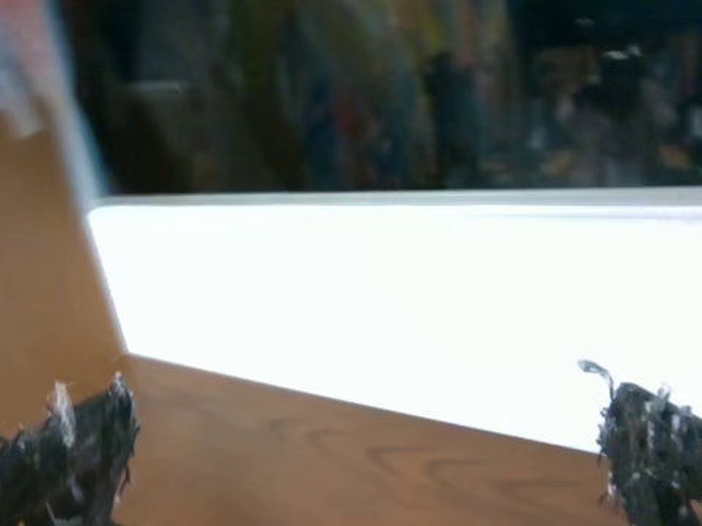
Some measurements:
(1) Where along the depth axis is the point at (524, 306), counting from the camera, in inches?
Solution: It's 26.1 in away.
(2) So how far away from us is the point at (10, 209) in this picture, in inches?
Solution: 37.1 in from the camera.
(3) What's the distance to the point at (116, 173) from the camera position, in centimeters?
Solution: 108.5 cm, roughly.
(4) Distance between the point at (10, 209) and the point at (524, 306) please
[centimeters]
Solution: That's roughly 97.2 cm.
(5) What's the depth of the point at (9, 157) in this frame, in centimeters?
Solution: Its depth is about 93.2 cm.
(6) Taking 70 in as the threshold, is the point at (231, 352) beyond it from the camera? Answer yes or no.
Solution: No.
